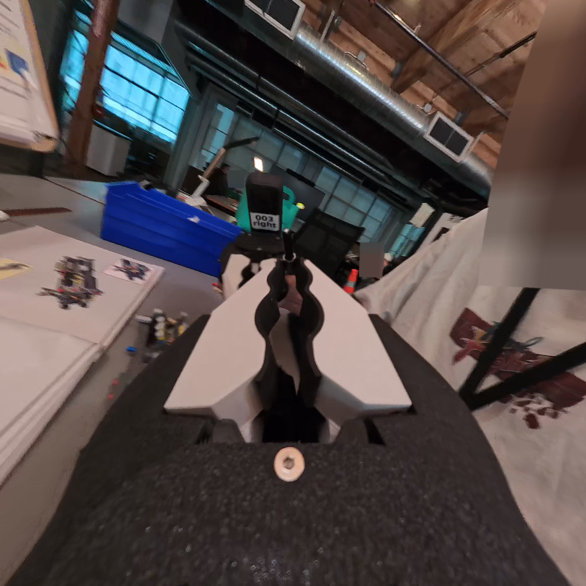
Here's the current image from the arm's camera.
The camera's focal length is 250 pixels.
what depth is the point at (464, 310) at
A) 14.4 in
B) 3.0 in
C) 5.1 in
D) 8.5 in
A
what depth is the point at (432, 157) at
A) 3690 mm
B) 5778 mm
A
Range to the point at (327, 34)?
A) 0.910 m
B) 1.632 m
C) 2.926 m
C
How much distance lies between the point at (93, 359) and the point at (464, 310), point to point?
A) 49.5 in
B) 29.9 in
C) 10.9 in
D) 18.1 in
D
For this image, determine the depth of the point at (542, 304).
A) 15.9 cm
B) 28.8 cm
B
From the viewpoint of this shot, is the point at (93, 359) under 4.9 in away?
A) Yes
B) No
B
